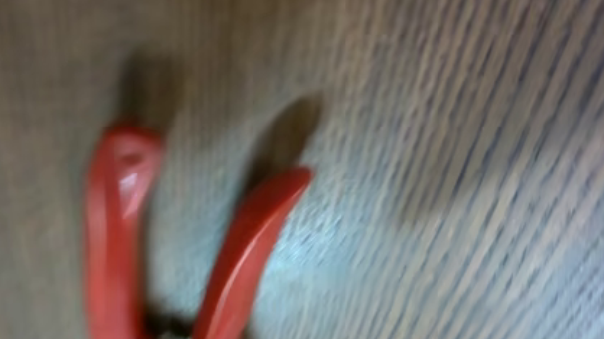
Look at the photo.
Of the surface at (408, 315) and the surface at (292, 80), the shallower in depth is the surface at (292, 80).
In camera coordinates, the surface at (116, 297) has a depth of 4.8 inches.
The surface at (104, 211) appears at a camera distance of 4.1 inches.
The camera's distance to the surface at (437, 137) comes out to 4.0 inches.
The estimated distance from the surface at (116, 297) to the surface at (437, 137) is 3.6 inches.
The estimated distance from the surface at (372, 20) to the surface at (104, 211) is 2.8 inches.
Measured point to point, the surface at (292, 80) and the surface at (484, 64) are 1.5 inches apart.
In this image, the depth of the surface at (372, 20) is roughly 3.7 inches.
